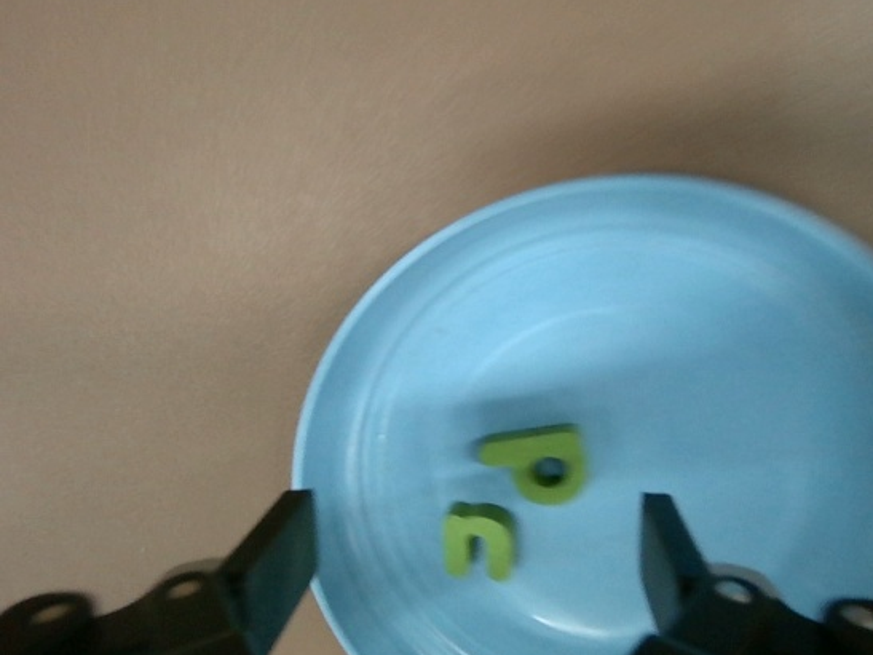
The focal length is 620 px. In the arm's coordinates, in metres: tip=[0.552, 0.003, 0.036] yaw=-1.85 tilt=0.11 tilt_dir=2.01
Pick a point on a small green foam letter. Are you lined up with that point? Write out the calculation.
Small green foam letter: at (473, 523)
Spot straight below the gripper: (495, 468)
Gap right in the picture ≈ -0.007 m
Gap up in the picture ≈ -0.016 m
Picture right, in the arm's axes = (cos(yaw), sin(yaw)) = (cos(-1.85), sin(-1.85)) = (-0.276, -0.961)
Picture up, in the arm's axes = (-sin(yaw), cos(yaw)) = (0.961, -0.276)
Move = gap right * picture right + gap up * picture up = -0.007 * (-0.276, -0.961) + (-0.016) * (0.961, -0.276) = (-0.013, 0.011) m
Target = tip + move = (0.552, 0.003) + (-0.013, 0.011) = (0.539, 0.014) m
Length of the move = sqrt((-0.013)^2 + 0.011^2) = 0.017 m
Lined up (within 0.02 m)? 0.017 < 0.02, so yes
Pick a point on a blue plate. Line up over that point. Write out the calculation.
Blue plate: at (746, 368)
Spot straight below the gripper: (495, 468)
Gap right in the picture ≈ 0.079 m
Gap up in the picture ≈ 0.034 m
Picture right, in the arm's axes = (cos(yaw), sin(yaw)) = (cos(-1.85), sin(-1.85)) = (-0.276, -0.961)
Picture up, in the arm's axes = (-sin(yaw), cos(yaw)) = (0.961, -0.276)
Move = gap right * picture right + gap up * picture up = 0.079 * (-0.276, -0.961) + 0.034 * (0.961, -0.276) = (0.011, -0.085) m
Target = tip + move = (0.552, 0.003) + (0.011, -0.085) = (0.563, -0.082) m
Length of the move = sqrt(0.011^2 + (-0.085)^2) = 0.086 m
Lined up before moving (within 0.02 m)? 0.086 >= 0.02, so no
